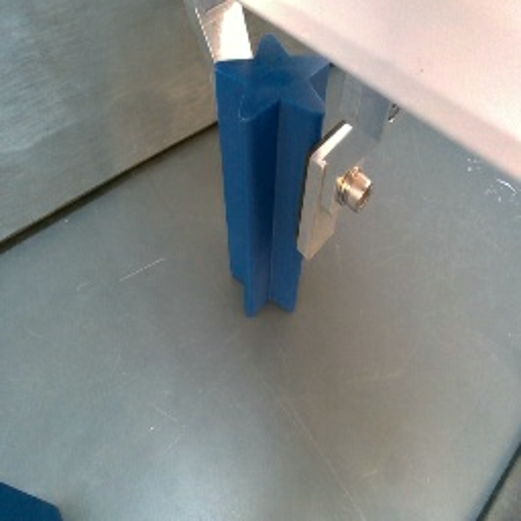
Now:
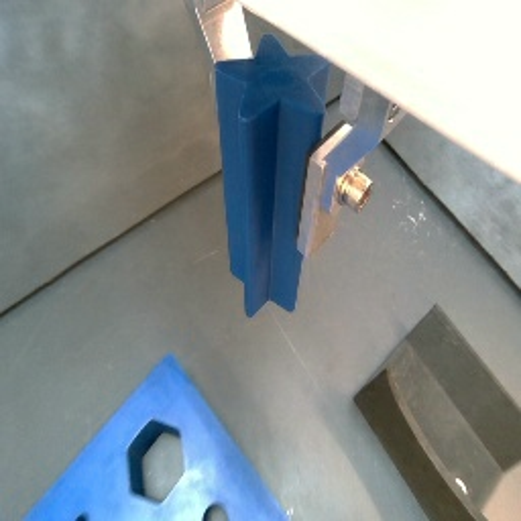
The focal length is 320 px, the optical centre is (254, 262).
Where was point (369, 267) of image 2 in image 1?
[444, 264]
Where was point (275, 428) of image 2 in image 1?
out of view
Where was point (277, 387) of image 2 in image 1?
out of view
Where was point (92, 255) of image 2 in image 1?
out of view
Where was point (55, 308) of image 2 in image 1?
out of view
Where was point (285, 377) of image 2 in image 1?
[294, 502]
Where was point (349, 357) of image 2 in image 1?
[431, 445]
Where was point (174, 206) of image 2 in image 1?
[104, 196]
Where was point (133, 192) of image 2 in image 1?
[26, 169]
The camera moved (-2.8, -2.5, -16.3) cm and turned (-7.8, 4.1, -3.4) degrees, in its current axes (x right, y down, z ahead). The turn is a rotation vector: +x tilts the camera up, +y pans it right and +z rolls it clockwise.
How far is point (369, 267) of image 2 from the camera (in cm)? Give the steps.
In image 1: (444, 264)
Lens distortion: small
With the camera's turn undone = (444, 264) rotated by (7.8, -4.1, 3.4) degrees = (416, 231)
Shift in x = 416 - 369 = 47 px
Pixels from centre = 416 - 254 = 162 px
Depth = (focal length × move right - pixels from centre × move ahead) / shift = (320 × (-2.8) - 162 × (-16.3)) / 47 = (-896 - (-2640.6)) / 47 = 1744.6 / 47 = 37.1 cm
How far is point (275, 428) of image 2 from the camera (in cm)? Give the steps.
In image 1: out of view, so can't triangulate
Estimated depth ≈ 29.5 cm
